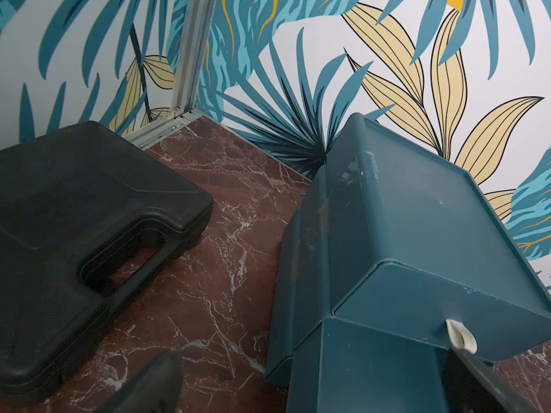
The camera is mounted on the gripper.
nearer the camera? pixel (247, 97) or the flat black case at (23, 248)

The flat black case at (23, 248)

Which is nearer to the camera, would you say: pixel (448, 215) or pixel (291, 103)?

Pixel (448, 215)

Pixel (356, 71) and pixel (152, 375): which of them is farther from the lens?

Pixel (356, 71)

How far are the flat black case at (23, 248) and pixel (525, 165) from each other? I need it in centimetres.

About 71.1 centimeters

